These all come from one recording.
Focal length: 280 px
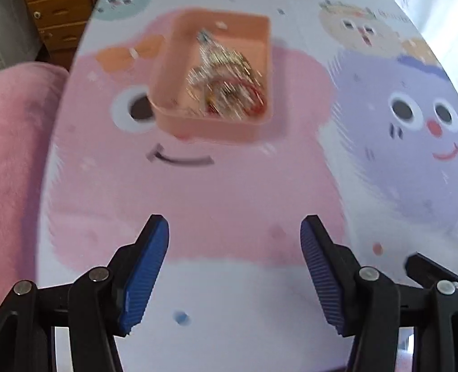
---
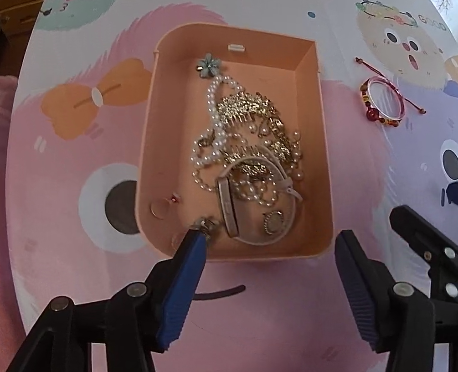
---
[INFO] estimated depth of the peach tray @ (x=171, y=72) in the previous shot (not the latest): 31.6 centimeters
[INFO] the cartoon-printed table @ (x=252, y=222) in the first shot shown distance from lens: 27.8 centimeters
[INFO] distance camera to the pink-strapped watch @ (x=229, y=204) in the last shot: 20.4 centimeters
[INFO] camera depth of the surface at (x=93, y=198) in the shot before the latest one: 27.2 centimeters
